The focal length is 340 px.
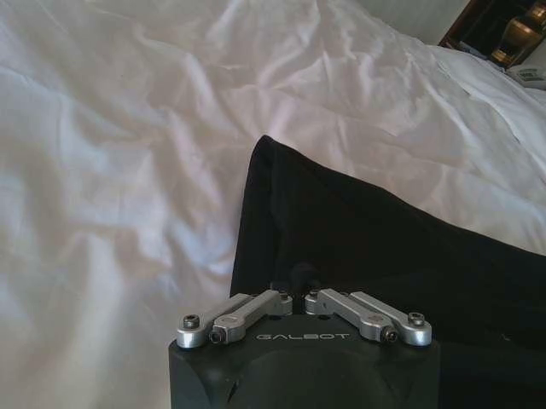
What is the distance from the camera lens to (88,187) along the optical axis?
243 mm

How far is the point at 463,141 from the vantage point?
0.72 m

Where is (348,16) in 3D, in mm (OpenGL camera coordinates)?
(246, 641, -1110)

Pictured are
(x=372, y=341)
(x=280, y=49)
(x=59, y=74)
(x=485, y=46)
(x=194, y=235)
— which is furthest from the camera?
(x=485, y=46)

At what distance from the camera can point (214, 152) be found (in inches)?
13.29

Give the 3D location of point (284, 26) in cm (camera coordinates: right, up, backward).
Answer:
(2.1, 38.2, -70.0)

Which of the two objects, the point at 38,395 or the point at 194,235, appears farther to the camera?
the point at 194,235

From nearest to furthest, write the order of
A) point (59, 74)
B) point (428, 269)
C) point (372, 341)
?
1. point (372, 341)
2. point (59, 74)
3. point (428, 269)

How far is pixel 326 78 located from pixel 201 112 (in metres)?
0.30

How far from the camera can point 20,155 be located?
23.2 cm

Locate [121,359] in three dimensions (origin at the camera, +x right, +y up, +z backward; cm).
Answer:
(-8.4, -8.2, -18.3)

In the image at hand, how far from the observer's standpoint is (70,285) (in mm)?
196

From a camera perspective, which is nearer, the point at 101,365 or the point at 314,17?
the point at 101,365

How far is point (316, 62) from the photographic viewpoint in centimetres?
63.4

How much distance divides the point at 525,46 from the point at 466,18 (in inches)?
44.78

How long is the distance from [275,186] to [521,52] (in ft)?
8.52

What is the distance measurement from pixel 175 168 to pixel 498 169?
0.67 metres

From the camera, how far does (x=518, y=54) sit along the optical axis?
213.6 cm

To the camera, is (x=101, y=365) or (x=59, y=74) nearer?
(x=101, y=365)

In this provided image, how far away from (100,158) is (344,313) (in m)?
0.22

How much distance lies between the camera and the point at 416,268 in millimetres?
326

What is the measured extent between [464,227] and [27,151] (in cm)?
50.3

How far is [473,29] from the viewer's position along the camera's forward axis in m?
3.00
